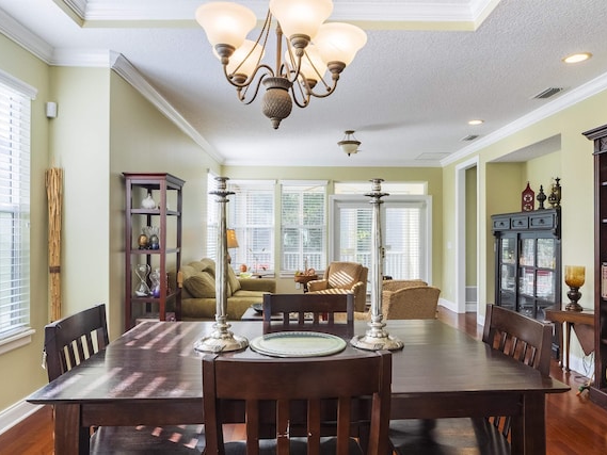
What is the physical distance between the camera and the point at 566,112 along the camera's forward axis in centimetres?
384

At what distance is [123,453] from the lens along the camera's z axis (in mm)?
1366

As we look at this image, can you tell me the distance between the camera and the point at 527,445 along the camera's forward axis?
48.0 inches

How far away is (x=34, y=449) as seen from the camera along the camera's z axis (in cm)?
222

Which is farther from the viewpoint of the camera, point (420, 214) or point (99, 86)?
point (420, 214)

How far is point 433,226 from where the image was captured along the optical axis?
7261mm

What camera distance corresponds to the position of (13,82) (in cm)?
244

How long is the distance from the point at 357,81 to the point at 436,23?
90 cm

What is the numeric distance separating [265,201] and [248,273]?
1339 mm

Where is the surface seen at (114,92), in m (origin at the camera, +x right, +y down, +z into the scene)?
(-1.37, -0.99, 2.92)

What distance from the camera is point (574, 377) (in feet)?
11.6

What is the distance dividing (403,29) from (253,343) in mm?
2133

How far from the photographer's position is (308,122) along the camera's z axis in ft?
15.2

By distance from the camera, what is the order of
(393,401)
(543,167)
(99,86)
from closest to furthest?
(393,401), (99,86), (543,167)

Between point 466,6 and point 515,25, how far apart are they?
1.03ft

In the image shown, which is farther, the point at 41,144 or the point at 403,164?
the point at 403,164

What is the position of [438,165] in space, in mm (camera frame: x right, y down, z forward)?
(2443, -1115, 7257)

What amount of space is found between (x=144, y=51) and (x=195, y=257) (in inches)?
117

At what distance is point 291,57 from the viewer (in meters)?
2.01

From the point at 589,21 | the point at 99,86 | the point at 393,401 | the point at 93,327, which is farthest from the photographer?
the point at 99,86

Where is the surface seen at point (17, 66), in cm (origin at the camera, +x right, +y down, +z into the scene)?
(-178, -101, 251)

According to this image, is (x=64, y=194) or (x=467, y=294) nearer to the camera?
(x=64, y=194)

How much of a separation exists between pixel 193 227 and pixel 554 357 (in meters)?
4.33
